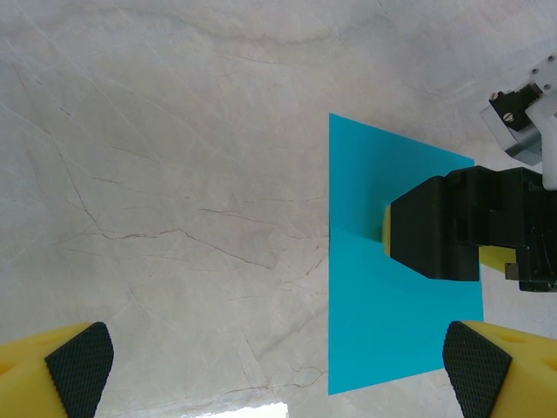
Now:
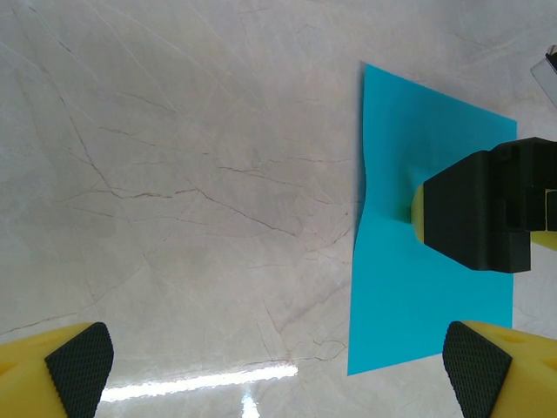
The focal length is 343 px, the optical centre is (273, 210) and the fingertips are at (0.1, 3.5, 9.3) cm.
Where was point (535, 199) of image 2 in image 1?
[480, 217]
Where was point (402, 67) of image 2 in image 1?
[362, 115]
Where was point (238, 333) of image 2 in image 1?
[218, 361]
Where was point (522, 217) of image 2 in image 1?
[469, 230]
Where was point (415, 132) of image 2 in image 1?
[378, 170]
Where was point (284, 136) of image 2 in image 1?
[257, 179]
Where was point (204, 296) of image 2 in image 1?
[186, 327]
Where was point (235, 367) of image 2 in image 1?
[217, 395]
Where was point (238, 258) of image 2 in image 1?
[218, 290]
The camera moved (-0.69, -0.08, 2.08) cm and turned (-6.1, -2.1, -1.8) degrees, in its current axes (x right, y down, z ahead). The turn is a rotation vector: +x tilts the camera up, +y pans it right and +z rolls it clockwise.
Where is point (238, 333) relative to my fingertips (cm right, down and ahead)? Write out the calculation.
In image 1: (218, 361)
Lens distortion: small, but the point shifts too little to triangulate reliably
Depth by eye ≈ 17.0 cm
Right of the camera = (x - centre x) × depth / focal length = (238 - 273) × 17.0 / 343 = -1.7 cm
Down from the camera = (y - centre y) × depth / focal length = (333 - 210) × 17.0 / 343 = 6.1 cm
From the fingertips = (right, down, depth) - fingertips = (-1.7, 6.1, 17.0) - (0.1, 3.5, 9.3) = (-1.8, 2.6, 7.7) cm
Between the fingers? no
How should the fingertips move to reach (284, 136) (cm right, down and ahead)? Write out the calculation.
In image 1: (257, 179)
Lens distortion: small
Corrected for the turn = (257, 179) rotated by (6.1, 2.1, 1.8) degrees = (271, 141)
Disparity in x = 271 - 284 = -13 px
Pixels from centre = 271 - 273 = -2 px
Depth = (focal length × move right - pixels from centre × move ahead) / disparity = (343 × (-0.69) - (-2) × 2.08) / (-13) = (-236.67 - (-4.16)) / (-13) = -232.51 / (-13) = 17.9 cm
Right of the camera = (x - centre x) × depth / focal length = (284 - 273) × 17.9 / 343 = 0.6 cm
Down from the camera = (y - centre y) × depth / focal length = (136 - 210) × 17.9 / 343 = -3.9 cm
From the fingertips = (right, down, depth) - fingertips = (0.6, -3.9, 17.9) - (0.1, 3.5, 9.3) = (0.5, -7.4, 8.6) cm
Between the fingers? no
